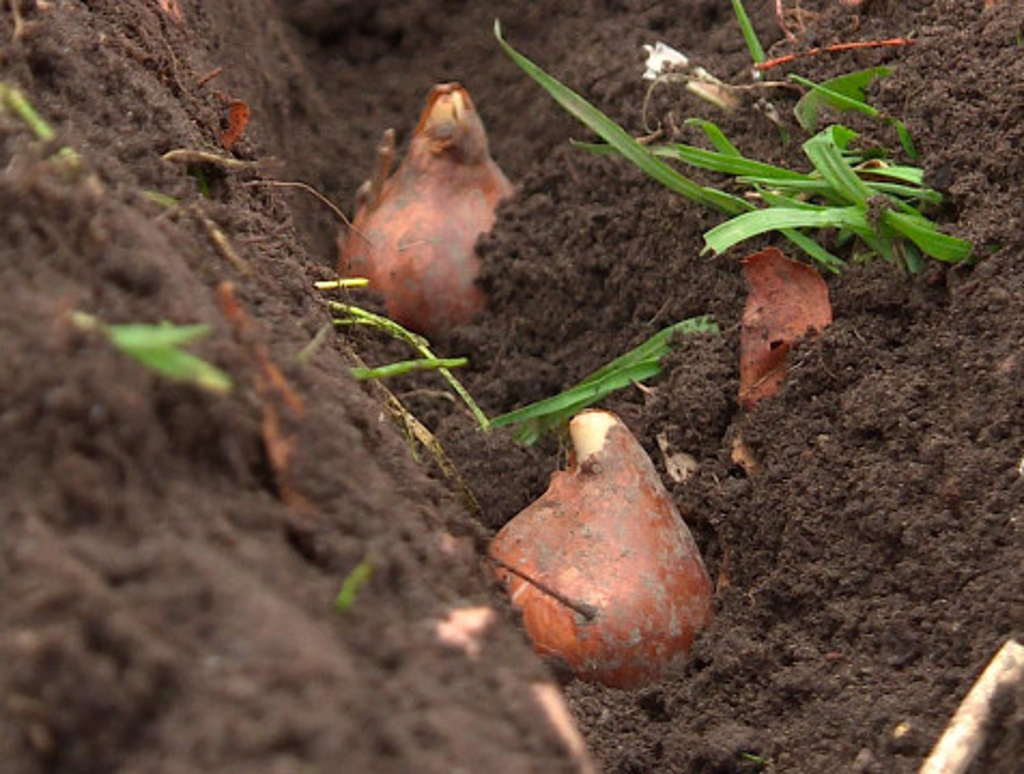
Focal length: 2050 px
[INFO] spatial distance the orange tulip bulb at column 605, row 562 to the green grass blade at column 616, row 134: 103 mm.
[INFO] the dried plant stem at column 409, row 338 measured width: 2 mm.
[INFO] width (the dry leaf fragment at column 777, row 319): 15 mm.
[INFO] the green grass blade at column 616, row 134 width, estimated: 4 mm.
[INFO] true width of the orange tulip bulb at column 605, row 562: 34 mm.
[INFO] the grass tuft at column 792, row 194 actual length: 97 mm.
